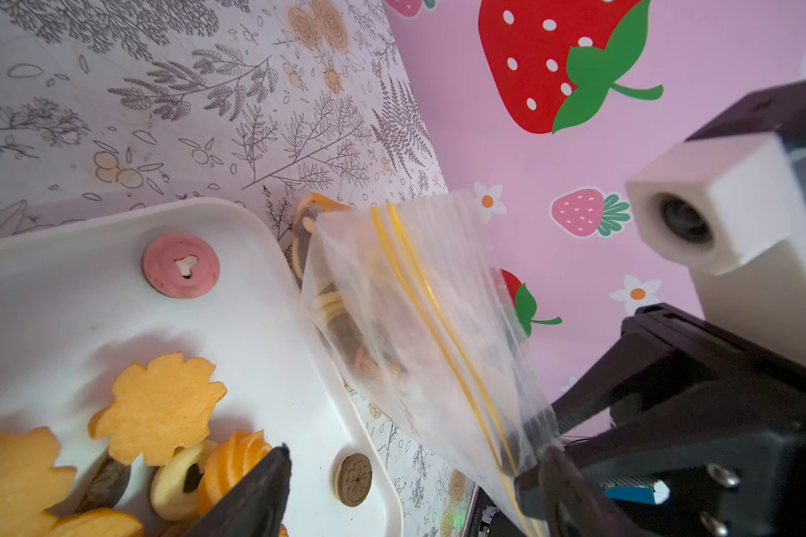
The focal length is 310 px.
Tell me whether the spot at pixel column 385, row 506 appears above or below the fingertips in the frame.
below
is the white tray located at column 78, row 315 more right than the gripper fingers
no
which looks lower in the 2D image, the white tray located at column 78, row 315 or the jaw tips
the jaw tips
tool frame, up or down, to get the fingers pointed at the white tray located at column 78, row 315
up
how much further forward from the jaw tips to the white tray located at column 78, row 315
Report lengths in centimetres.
4.2cm
